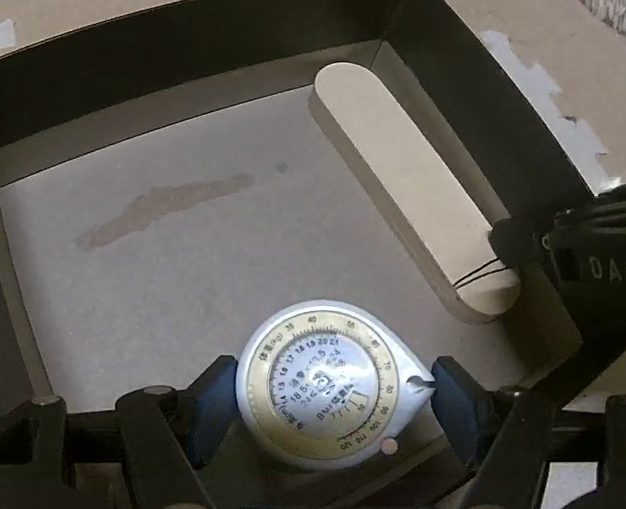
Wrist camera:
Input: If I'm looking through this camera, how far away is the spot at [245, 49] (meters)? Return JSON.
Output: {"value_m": 0.203}
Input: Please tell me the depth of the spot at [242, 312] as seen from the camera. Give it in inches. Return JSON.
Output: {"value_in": 7.7}
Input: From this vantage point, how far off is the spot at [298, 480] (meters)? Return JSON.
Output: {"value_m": 0.171}
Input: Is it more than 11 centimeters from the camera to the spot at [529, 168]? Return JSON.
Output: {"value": true}
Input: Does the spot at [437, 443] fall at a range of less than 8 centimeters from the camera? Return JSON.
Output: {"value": false}
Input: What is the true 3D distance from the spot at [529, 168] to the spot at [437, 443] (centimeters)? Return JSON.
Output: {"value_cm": 11.3}
